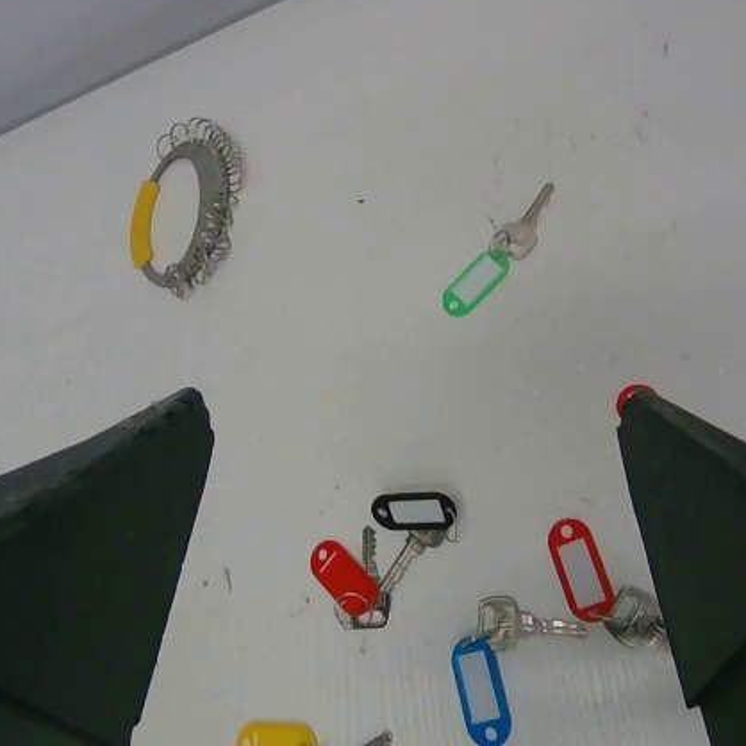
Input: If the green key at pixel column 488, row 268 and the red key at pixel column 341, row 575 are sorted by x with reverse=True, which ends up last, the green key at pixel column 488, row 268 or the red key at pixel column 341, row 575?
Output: The red key.
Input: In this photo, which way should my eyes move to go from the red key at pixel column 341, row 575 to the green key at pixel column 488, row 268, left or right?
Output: Right.
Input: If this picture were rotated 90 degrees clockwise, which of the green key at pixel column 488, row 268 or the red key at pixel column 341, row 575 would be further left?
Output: The red key.
